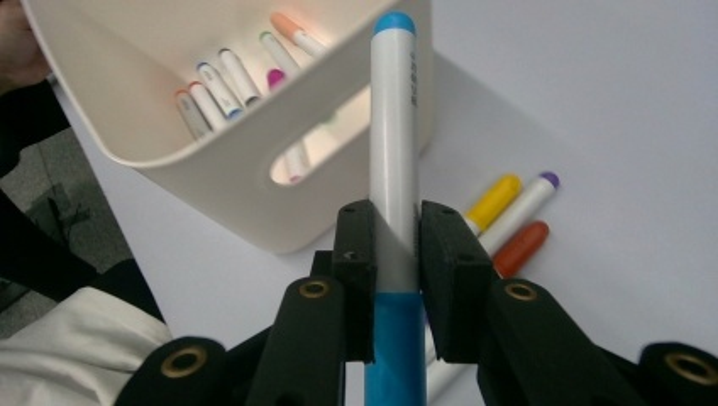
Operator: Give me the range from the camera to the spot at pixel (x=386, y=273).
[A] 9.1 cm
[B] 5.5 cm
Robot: A
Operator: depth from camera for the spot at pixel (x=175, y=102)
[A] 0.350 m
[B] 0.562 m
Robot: A
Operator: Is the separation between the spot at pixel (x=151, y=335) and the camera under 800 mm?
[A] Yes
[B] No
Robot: A
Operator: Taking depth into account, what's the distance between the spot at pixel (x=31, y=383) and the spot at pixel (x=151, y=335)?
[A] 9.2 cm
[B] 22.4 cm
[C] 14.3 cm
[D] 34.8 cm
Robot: A
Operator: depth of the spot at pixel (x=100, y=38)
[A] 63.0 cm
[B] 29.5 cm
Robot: B
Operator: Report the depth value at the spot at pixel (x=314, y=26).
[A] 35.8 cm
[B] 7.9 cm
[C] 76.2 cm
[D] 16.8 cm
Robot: A
